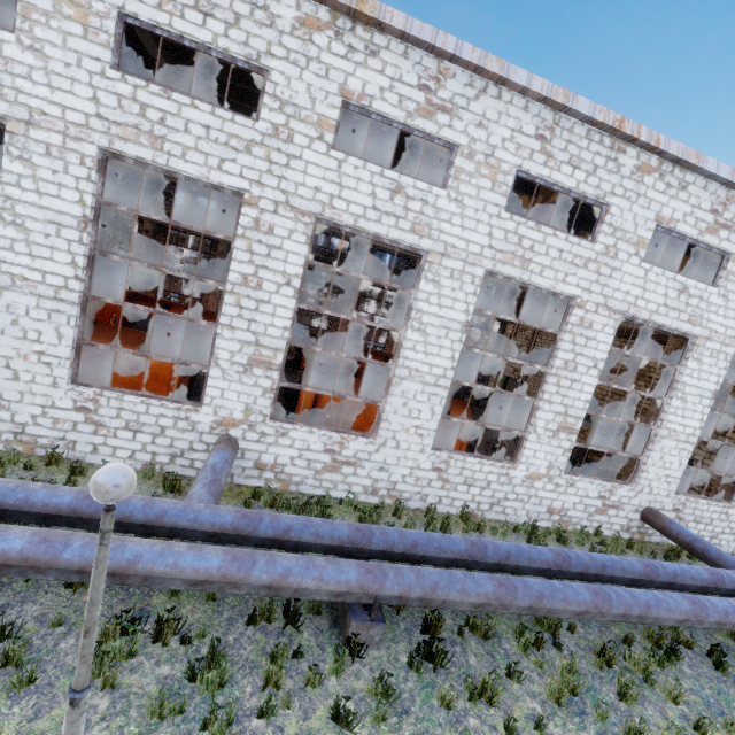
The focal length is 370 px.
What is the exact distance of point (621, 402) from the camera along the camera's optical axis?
62.5ft

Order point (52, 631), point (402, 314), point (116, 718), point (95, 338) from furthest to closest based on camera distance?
point (402, 314)
point (95, 338)
point (52, 631)
point (116, 718)

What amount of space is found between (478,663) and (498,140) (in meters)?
10.9

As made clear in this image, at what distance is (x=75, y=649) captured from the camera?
4773 mm

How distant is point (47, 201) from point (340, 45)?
695 centimetres

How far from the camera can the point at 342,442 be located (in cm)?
980

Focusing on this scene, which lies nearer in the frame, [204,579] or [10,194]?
[204,579]

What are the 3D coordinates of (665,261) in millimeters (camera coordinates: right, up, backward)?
(14622, 5212, -18031)

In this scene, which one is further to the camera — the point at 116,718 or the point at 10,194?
the point at 10,194

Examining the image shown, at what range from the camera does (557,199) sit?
13.0m

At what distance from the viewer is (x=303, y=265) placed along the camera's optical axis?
8.70m

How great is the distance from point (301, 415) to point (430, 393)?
4559 millimetres

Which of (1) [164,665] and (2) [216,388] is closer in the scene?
(1) [164,665]

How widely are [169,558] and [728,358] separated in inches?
624

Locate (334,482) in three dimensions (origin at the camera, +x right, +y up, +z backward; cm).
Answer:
(-89, -314, -1001)

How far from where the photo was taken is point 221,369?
8.84m

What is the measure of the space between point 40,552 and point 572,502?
12.9 m

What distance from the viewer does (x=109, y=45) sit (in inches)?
283

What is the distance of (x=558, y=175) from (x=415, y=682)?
1120 centimetres

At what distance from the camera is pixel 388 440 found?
1004 cm

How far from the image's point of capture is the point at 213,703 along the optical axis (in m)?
4.59

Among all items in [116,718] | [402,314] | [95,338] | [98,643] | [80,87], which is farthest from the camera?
[402,314]

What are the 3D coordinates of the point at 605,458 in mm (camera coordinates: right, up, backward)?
(12472, -4779, -19234)
